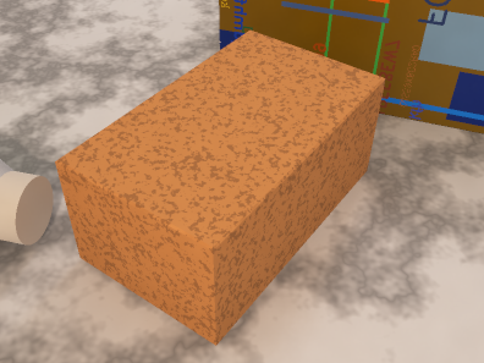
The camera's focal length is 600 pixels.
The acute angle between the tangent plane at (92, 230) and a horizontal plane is 90°.
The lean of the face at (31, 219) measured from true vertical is 0°.
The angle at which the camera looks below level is 42°.
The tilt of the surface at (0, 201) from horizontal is 36°.
